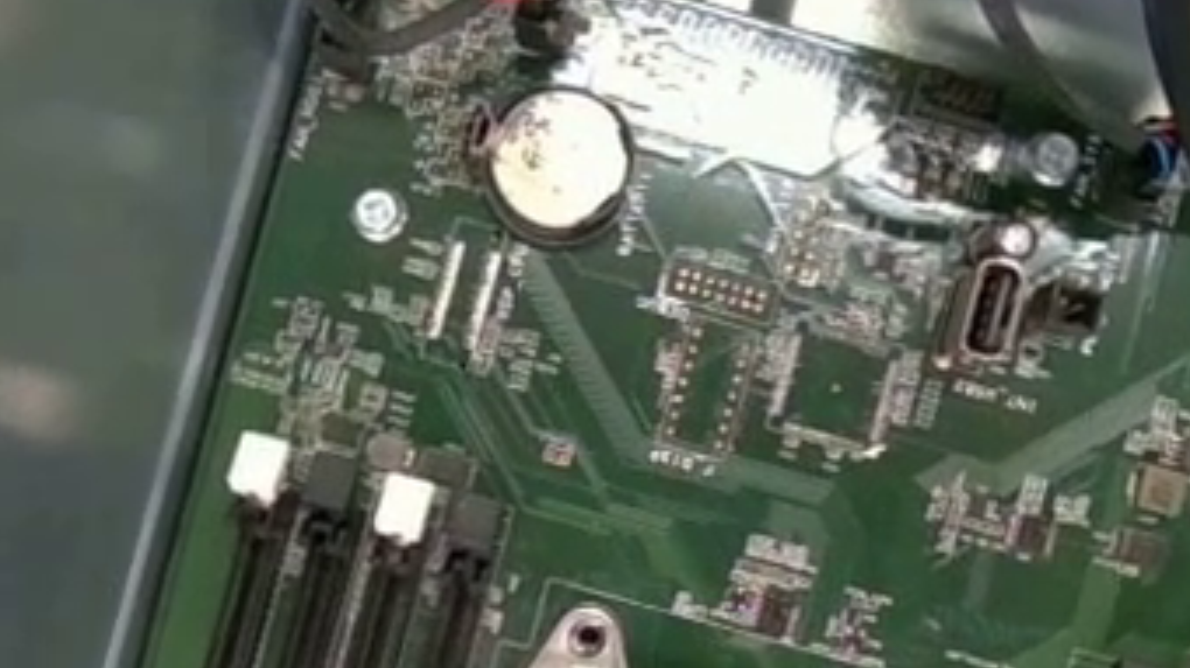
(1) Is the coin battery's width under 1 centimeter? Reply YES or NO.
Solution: NO.
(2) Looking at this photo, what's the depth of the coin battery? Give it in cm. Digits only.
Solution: 20.0
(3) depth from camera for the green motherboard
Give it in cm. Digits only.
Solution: 20.7
